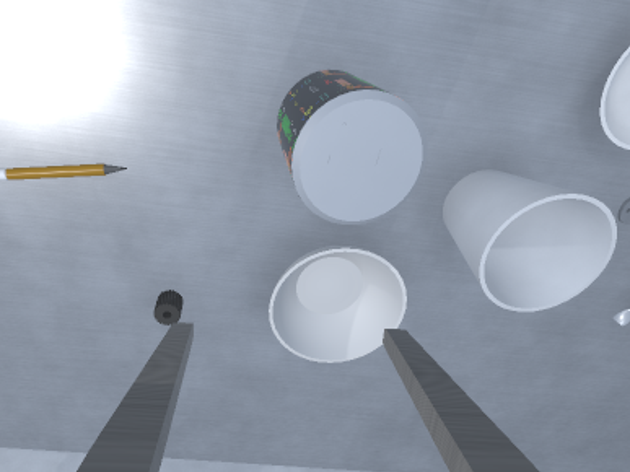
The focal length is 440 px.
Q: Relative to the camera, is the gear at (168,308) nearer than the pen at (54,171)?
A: Nope.
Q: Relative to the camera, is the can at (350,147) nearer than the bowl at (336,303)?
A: Yep.
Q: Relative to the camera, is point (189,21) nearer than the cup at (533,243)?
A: Yep.
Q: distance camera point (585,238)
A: Around 34 cm.
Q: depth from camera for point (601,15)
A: Around 35 cm.
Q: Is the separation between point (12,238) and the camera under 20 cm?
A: Nope.
